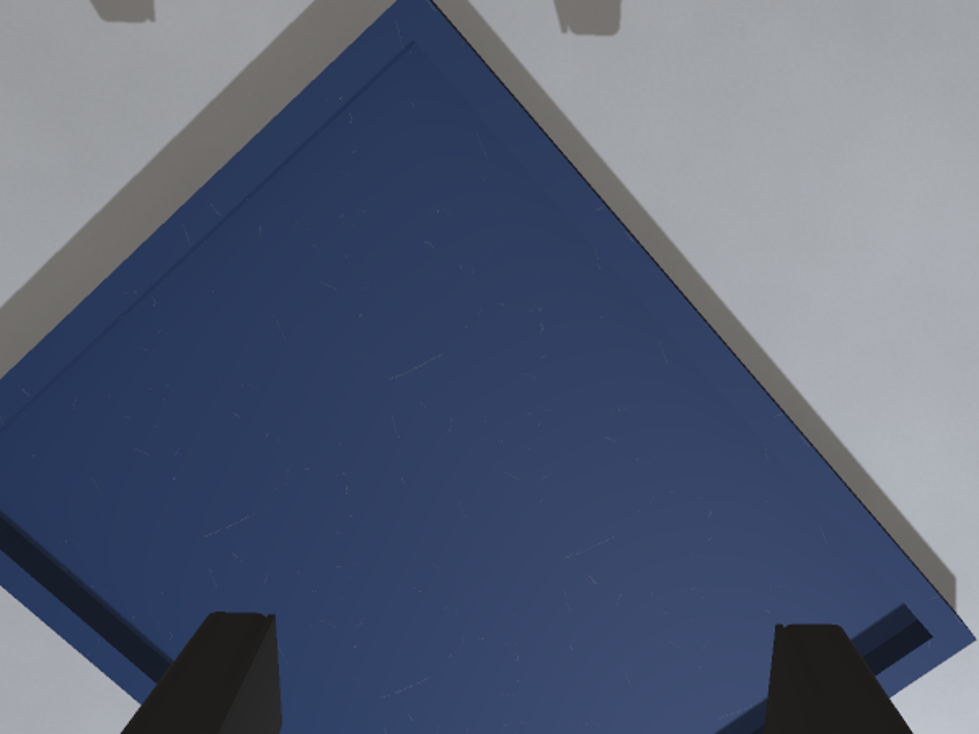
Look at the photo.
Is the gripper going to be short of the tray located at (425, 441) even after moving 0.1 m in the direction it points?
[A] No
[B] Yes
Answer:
A
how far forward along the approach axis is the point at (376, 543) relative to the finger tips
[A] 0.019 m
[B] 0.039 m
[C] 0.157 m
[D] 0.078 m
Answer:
D
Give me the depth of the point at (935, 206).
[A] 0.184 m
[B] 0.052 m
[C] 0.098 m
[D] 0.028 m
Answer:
A
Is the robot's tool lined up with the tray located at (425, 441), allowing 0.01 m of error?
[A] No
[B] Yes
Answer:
A
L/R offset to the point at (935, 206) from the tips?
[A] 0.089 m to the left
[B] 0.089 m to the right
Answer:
B
